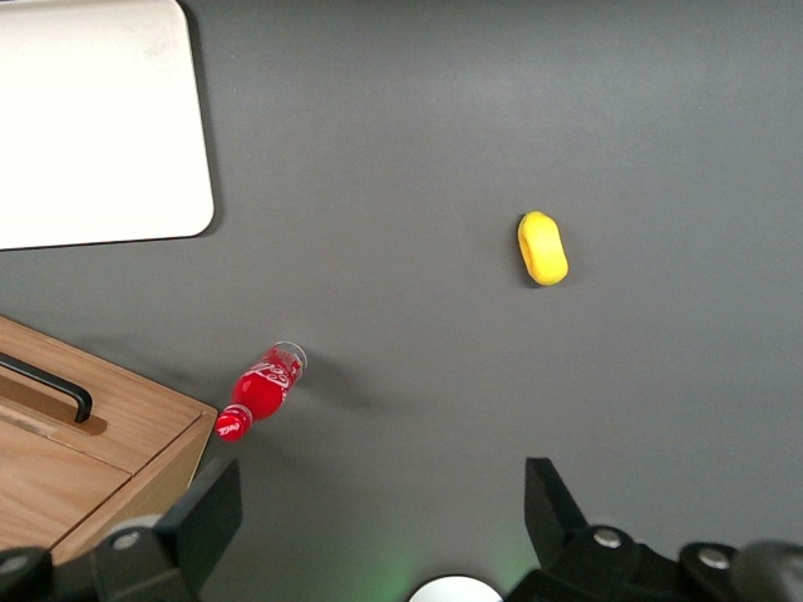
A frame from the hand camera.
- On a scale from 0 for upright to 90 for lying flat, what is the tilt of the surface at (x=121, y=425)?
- around 3°
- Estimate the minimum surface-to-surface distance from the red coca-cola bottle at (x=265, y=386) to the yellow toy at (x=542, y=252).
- around 28 centimeters
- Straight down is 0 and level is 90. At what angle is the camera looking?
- around 11°
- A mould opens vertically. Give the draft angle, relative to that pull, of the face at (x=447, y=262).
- around 90°
